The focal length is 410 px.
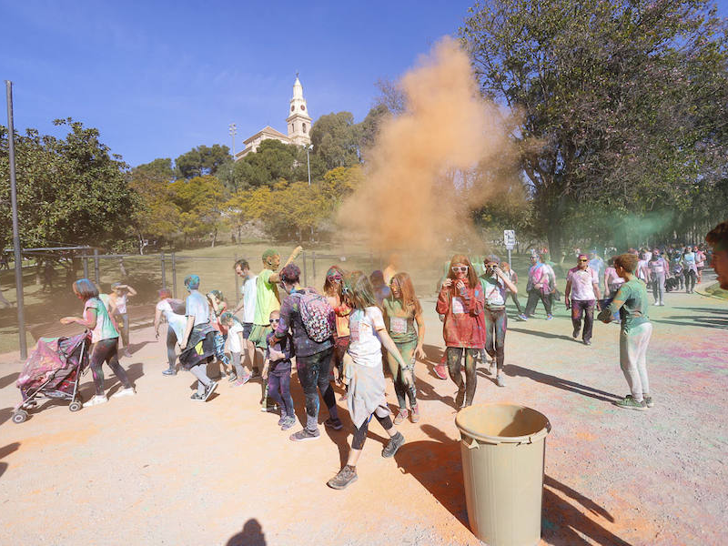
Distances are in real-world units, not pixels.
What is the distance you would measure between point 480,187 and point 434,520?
864 inches

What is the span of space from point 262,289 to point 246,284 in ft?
2.21

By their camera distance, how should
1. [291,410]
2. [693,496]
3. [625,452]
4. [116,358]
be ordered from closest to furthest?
[693,496] < [625,452] < [291,410] < [116,358]

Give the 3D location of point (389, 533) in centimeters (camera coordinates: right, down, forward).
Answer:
(18, 179, 281)

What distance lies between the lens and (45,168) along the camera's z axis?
14.4m

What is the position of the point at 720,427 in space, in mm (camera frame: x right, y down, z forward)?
(3638, 1574, 4139)

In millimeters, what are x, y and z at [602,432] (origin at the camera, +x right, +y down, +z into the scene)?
(2430, 1623, 4134)

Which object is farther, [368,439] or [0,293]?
[0,293]

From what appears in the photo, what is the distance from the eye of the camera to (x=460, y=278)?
4483 mm

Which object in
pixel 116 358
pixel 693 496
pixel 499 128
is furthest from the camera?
pixel 499 128

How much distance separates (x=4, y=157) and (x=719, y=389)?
18.9 meters

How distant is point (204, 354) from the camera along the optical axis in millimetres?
5642

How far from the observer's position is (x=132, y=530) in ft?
9.95

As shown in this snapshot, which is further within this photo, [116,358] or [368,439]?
[116,358]

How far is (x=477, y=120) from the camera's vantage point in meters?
19.8

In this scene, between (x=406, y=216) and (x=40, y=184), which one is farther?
(x=406, y=216)

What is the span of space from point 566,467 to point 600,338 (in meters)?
5.84

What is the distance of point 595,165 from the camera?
19227mm

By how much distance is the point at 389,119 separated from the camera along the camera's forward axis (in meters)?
22.8

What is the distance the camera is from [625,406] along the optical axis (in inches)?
188

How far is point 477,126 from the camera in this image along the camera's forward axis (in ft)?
65.4

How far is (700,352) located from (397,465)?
21.1ft

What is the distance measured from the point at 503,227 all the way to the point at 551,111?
12.5m
